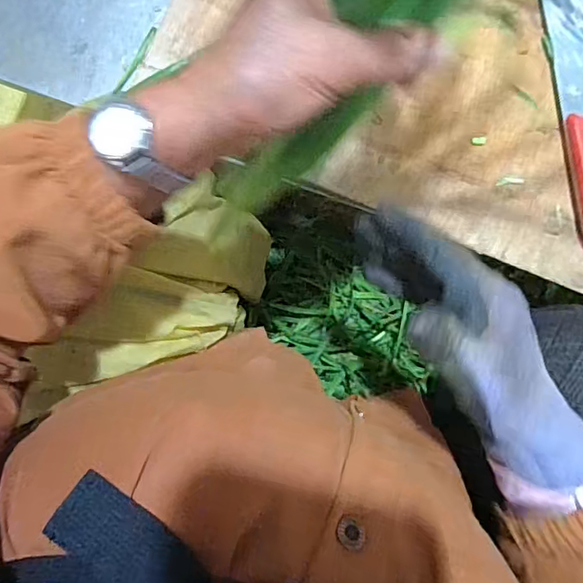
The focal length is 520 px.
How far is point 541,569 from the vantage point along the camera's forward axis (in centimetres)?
31.3

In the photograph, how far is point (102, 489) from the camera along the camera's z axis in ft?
0.770

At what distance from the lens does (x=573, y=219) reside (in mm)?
484

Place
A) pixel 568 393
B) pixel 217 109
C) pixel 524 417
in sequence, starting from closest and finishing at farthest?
pixel 217 109
pixel 524 417
pixel 568 393

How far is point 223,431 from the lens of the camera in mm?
256

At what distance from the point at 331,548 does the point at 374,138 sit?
1.164 feet

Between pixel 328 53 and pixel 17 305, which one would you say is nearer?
pixel 328 53

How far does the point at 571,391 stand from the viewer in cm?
38.8

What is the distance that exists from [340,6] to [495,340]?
0.611 feet

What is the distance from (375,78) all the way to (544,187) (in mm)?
315

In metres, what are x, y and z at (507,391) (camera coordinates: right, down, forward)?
(0.112, 0.052, 0.298)

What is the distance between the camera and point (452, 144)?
0.487 m

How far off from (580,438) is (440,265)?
0.119 meters

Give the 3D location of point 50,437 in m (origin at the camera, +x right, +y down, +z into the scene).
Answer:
(-0.130, 0.078, 0.267)

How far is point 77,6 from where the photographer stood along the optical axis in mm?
485

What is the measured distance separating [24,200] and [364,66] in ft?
0.522

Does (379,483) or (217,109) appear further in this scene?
(379,483)

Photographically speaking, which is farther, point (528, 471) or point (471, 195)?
point (471, 195)

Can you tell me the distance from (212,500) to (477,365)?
0.490 ft

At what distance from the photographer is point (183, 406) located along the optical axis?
10.54 inches

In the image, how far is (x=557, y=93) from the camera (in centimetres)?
48.3

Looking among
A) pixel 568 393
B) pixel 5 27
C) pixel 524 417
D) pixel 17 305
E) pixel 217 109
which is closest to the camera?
pixel 217 109

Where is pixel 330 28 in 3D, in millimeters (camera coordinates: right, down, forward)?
(15, -110, 218)
